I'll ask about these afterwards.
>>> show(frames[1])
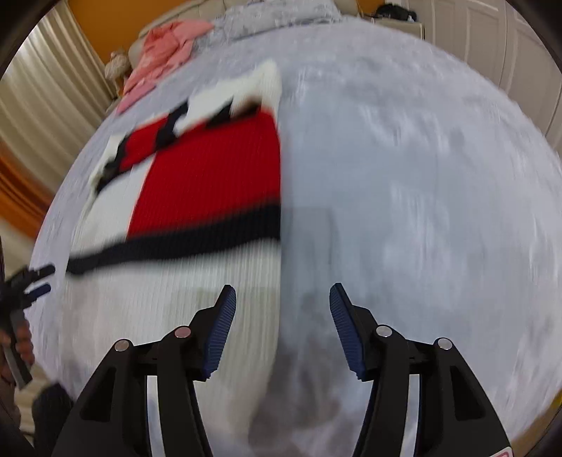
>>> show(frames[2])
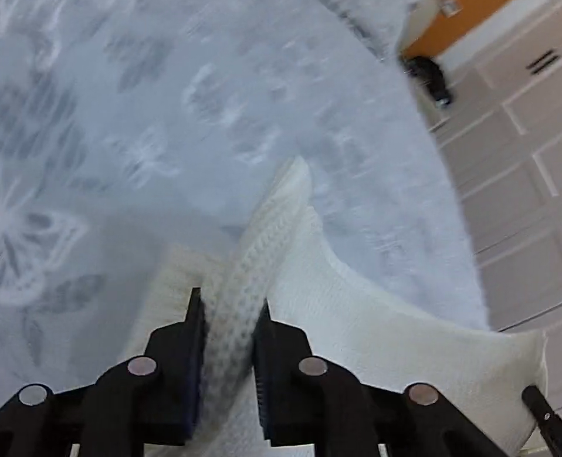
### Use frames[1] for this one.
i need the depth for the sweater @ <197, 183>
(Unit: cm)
Depth: 23.3 centimetres.

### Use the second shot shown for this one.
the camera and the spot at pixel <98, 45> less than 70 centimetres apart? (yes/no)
Yes

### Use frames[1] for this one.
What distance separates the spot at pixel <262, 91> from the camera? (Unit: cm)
The camera is 26.5 centimetres from the spot at pixel <262, 91>.

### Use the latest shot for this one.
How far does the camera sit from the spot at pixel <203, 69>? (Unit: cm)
Its depth is about 44.9 centimetres.

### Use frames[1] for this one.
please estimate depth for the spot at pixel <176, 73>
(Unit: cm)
Approximately 78.3 centimetres.

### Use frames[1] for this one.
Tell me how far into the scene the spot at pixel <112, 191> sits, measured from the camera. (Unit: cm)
That's 31.0 centimetres.

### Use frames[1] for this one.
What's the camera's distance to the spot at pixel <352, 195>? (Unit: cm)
Depth: 18.5 centimetres.

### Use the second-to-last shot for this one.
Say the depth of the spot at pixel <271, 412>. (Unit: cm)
Depth: 12.0 centimetres.

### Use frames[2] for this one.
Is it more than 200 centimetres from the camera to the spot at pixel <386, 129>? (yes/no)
No

